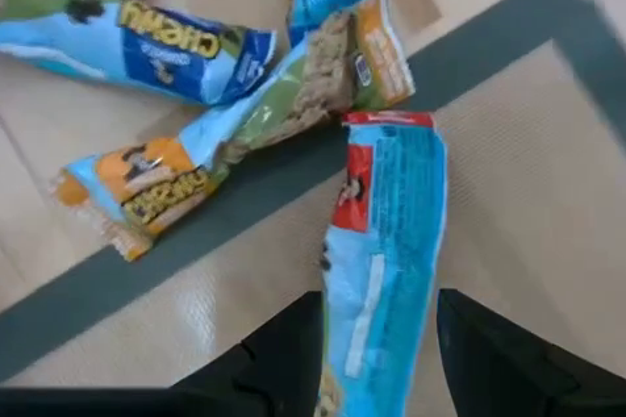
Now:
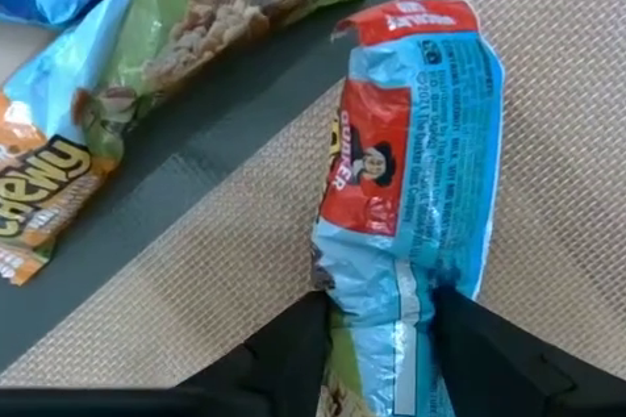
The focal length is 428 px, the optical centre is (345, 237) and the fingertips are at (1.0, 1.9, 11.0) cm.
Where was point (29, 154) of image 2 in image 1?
[182, 174]
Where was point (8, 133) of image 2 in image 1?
[174, 160]
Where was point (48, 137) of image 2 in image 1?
[196, 165]
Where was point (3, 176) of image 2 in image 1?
[159, 185]
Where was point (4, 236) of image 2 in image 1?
[138, 224]
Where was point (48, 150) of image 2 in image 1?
[192, 173]
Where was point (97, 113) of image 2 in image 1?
[222, 156]
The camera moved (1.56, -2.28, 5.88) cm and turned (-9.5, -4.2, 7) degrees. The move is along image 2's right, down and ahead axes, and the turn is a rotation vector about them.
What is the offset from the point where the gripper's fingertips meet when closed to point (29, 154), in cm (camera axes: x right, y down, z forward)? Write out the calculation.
Same point in image 1: (182, 174)
Lens distortion: small
Corrected for the turn = (182, 174) rotated by (9.5, 4.2, -7) degrees = (201, 121)
Disparity in x = 201 - 29 = 172 px
Pixels from centre = 201 - 345 = -144 px
Depth = (focal length * move right - pixels from centre * move ahead) / disparity = (428 * 1.56 - (-144) * 5.88) / 172 = (667.68 - (-846.72)) / 172 = 1514.4 / 172 = 8.8 cm
Right of the camera = (x - centre x) * depth / focal length = (29 - 345) * 8.8 / 428 = -6.5 cm
Down from the camera = (y - centre y) * depth / focal length = (154 - 237) * 8.8 / 428 = -1.7 cm
Offset = (right, down, depth) - fingertips = (-6.5, -1.7, 8.8) - (1.0, 1.9, 11.0) = (-7.5, -3.6, -2.2) cm
Is that point where the fingertips would close? no
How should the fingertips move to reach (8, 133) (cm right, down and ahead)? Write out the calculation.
Same point in image 1: (174, 160)
Lens distortion: small
Corrected for the turn = (174, 160) rotated by (9.5, 4.2, -7) degrees = (191, 107)
Disparity in x = 191 - 8 = 183 px
Pixels from centre = 191 - 345 = -154 px
Depth = (focal length * move right - pixels from centre * move ahead) / disparity = (428 * 1.56 - (-154) * 5.88) / 183 = (667.68 - (-905.52)) / 183 = 1573.2 / 183 = 8.6 cm
Right of the camera = (x - centre x) * depth / focal length = (8 - 345) * 8.6 / 428 = -6.8 cm
Down from the camera = (y - centre y) * depth / focal length = (133 - 237) * 8.6 / 428 = -2.1 cm
Offset = (right, down, depth) - fingertips = (-6.8, -2.1, 8.6) - (1.0, 1.9, 11.0) = (-7.8, -4.0, -2.4) cm
Is that point where the fingertips would close? no
